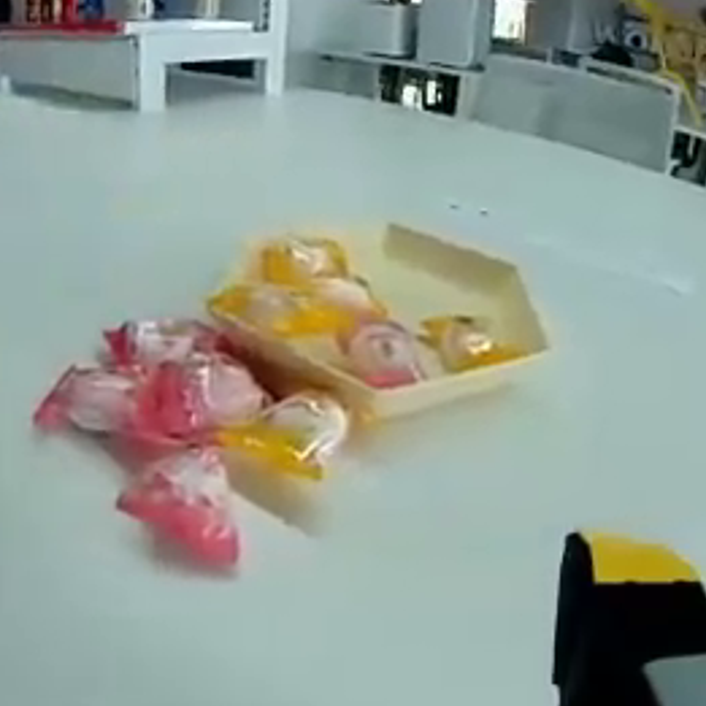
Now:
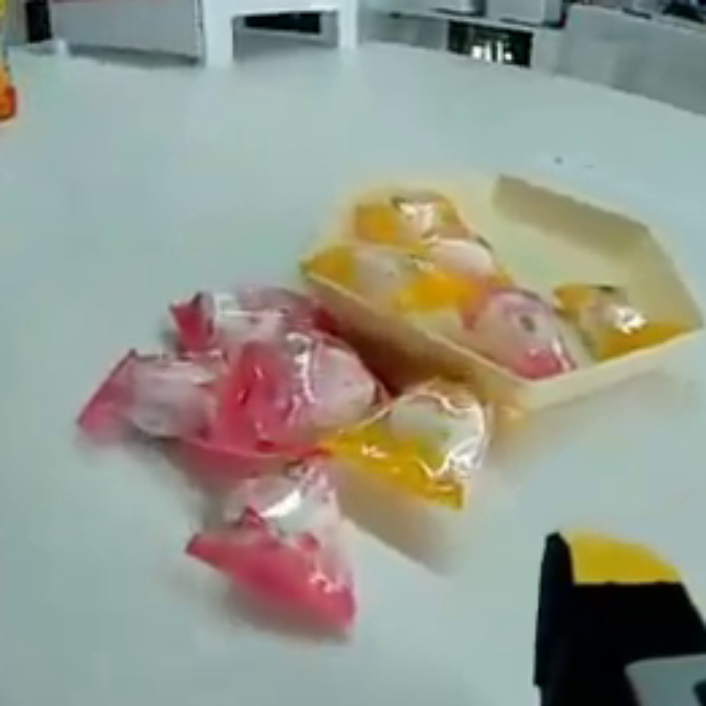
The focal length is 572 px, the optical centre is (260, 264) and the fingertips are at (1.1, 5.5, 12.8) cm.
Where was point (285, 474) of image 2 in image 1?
[188, 454]
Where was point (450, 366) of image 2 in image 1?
[317, 380]
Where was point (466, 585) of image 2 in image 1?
[327, 540]
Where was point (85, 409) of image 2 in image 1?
[37, 410]
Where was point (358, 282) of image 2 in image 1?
[250, 315]
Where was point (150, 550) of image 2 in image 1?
[87, 512]
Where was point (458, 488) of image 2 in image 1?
[318, 467]
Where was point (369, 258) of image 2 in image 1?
[261, 296]
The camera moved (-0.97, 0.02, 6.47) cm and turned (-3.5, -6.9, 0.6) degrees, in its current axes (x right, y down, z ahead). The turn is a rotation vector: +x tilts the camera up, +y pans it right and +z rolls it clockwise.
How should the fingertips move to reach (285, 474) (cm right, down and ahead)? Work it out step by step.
In image 1: (188, 454)
Lens distortion: small
Corrected for the turn = (188, 454) rotated by (3.5, 6.9, -0.6) degrees = (260, 415)
Shift in y = 415 - 474 = -59 px
Pixels from centre = 415 - 264 = 151 px
Depth = (focal length * move down - pixels from centre * move ahead) / shift = (572 * 0.02 - 151 * 6.47) / (-59) = (11.44 - 976.97) / (-59) = -965.53 / (-59) = 16.4 cm
Right of the camera: about 0.8 cm
Down from the camera: about 6.3 cm
Offset = (right, down, depth) - fingertips = (0.8, 6.3, 16.4) - (1.1, 5.5, 12.8) = (-0.3, 0.8, 3.6) cm
Between the fingers? no
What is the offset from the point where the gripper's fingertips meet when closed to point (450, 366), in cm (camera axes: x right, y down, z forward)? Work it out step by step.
In image 1: (317, 380)
Lens distortion: too large to triangulate
Estimated depth: about 20.2 cm
Right of the camera: about 7.1 cm
Down from the camera: about 3.8 cm
Offset = (right, down, depth) - fingertips = (7.1, 3.8, 20.2) - (1.1, 5.5, 12.8) = (6.0, -1.7, 7.4) cm
Between the fingers? no
